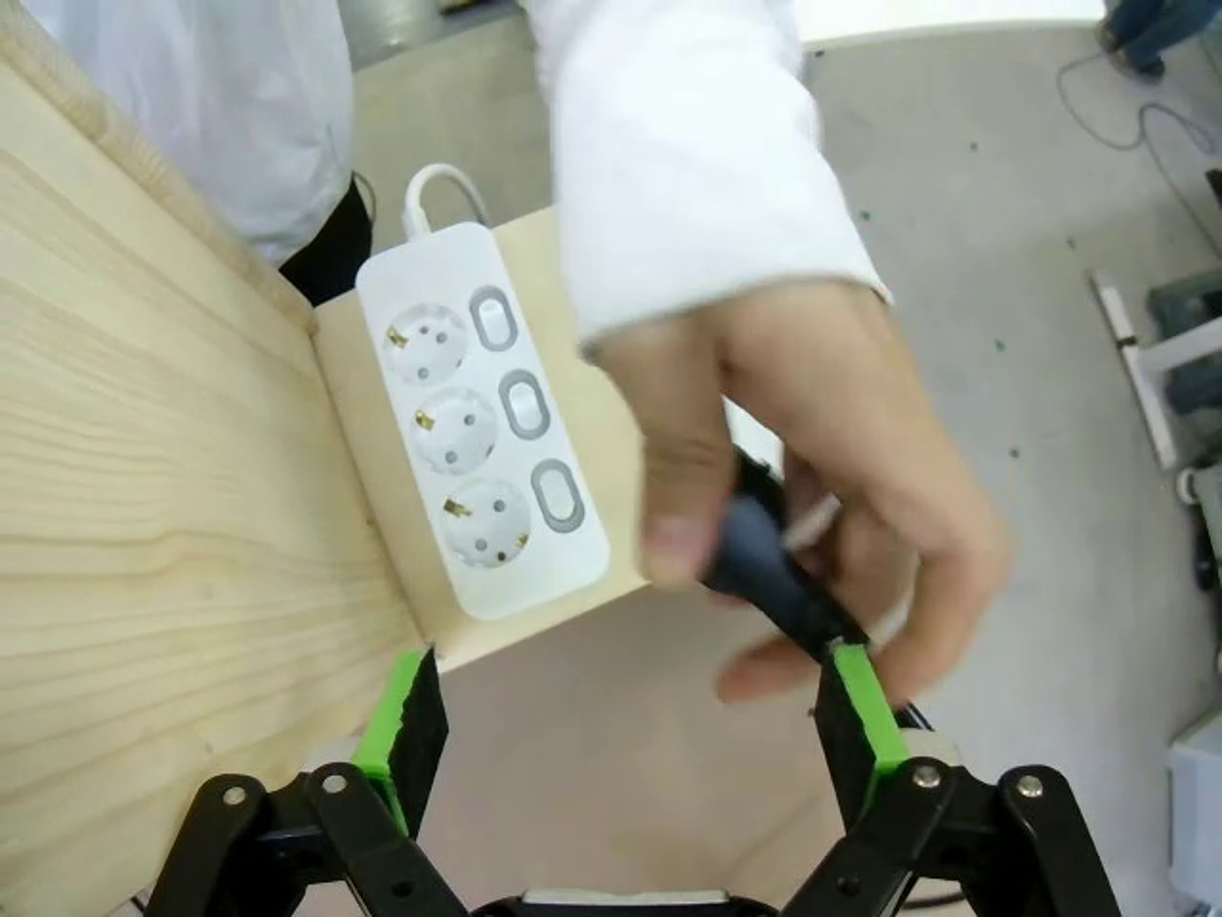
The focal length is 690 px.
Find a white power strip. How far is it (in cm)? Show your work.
Location: (520, 535)
Edge pixels: (406, 446), (551, 391)
Span in pixels = sqrt((551 - 406)^2 + (446 - 391)^2) = 155 px
Actual span ≈ 6.8 cm
Depth = focal length * actual span / span in pixels = 690 * 6.8 / 155 = 30.3 cm
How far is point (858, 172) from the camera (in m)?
1.44
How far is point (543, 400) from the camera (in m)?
0.29
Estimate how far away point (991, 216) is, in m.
1.44
